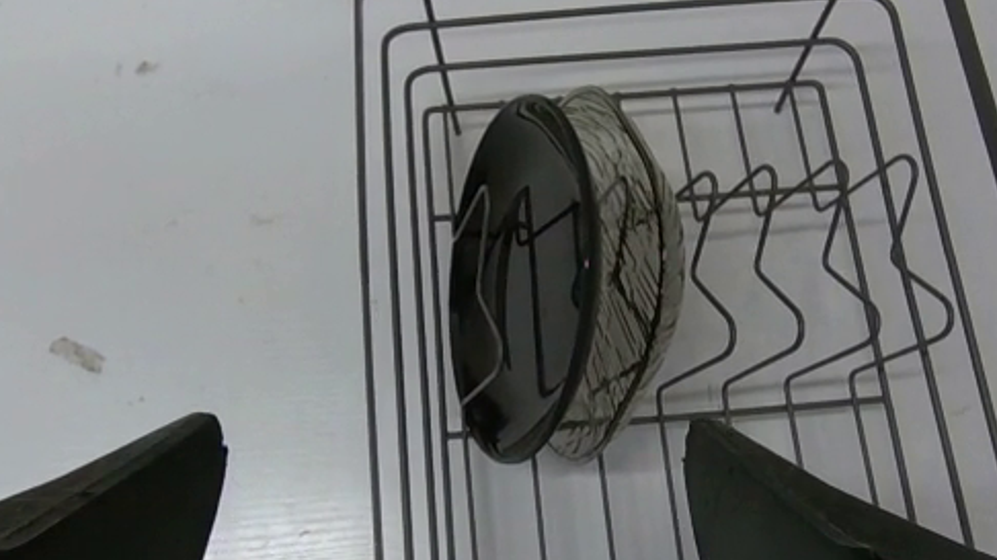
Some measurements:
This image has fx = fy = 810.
[request] In the frame, is the dish rack at (739,35) to the right or to the left of the black plate at (526,261)?
[reply] right
[request] In this photo, which way must the black plate at (526,261) travel vertically to reach the dish rack at (739,35): up or down?
[reply] up
